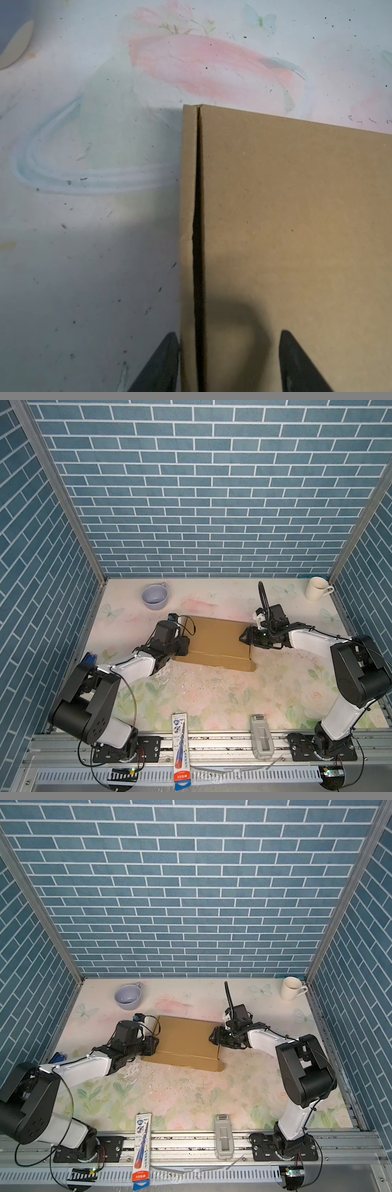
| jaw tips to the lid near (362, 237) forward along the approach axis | 5.5 cm |
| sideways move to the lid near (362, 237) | 8.6 cm to the right |
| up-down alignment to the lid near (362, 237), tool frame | 1.0 cm up |
